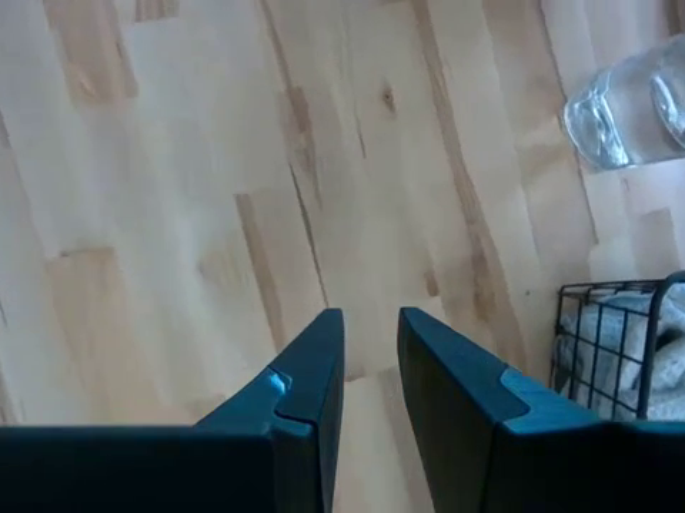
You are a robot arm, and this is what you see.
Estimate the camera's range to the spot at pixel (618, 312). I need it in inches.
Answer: 12.7
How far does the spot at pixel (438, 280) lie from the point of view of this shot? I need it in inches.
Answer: 14.2
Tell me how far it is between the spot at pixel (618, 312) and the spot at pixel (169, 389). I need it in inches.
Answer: 12.6
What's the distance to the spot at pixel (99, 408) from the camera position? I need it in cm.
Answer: 31.7
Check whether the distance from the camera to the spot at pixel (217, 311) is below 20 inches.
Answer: yes
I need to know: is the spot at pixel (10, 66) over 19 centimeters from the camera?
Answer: yes
